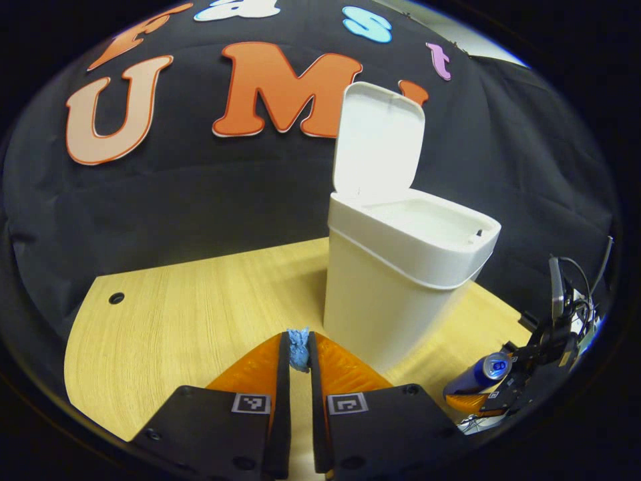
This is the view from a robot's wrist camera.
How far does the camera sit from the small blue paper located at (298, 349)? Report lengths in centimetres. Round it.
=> 12
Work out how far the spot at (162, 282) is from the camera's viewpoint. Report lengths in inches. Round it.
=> 18
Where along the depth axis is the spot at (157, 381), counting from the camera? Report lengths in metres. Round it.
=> 0.22
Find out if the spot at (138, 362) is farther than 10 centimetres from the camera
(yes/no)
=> yes
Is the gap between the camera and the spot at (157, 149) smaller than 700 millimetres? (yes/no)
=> yes
